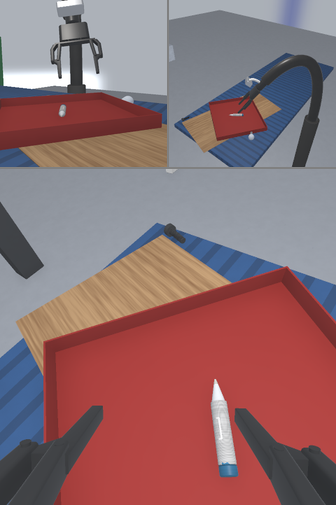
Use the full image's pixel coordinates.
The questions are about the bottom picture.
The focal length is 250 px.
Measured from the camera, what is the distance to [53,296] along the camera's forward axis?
4.442ft

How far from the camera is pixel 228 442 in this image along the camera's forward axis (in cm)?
21.8

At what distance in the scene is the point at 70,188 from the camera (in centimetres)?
203.0

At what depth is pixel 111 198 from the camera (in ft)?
6.086

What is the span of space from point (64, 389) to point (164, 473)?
14.5 cm

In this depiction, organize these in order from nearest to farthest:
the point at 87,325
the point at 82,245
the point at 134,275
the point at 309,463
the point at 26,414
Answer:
the point at 309,463 → the point at 26,414 → the point at 87,325 → the point at 134,275 → the point at 82,245

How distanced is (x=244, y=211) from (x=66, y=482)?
172.3cm

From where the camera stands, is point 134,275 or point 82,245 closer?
point 134,275

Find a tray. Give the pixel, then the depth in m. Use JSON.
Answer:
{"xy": [172, 389], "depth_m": 0.266}

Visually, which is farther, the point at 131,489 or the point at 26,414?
the point at 26,414

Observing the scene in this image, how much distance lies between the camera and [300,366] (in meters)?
0.264

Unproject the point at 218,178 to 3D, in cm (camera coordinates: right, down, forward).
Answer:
(36.9, -117.4, 182.4)

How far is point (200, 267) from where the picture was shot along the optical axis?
1.205 feet

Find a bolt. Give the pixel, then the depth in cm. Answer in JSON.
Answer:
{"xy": [173, 233], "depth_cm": 39.9}

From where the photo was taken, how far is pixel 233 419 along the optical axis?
9.53 inches

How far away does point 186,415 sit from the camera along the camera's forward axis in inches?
9.82

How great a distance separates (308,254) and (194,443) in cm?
138.0

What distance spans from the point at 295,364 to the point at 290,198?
172.3cm

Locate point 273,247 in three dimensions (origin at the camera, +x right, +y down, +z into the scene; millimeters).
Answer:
(575, -488, 1354)

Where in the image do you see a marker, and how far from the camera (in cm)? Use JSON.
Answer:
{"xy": [223, 434], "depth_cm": 22.1}
